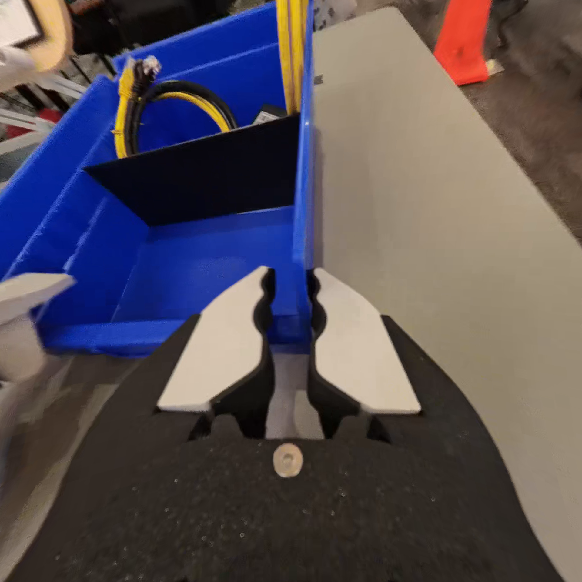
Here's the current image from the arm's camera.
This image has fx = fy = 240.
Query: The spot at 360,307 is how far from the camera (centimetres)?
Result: Estimated at 9.8 centimetres.
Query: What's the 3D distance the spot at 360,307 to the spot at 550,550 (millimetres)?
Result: They're about 136 millimetres apart.
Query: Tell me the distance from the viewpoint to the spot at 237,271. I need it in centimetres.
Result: 21.6 centimetres from the camera.
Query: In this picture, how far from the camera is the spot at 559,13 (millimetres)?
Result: 1371 millimetres or so.
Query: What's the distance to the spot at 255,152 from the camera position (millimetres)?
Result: Close to 188 millimetres.
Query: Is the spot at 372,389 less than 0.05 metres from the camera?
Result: no
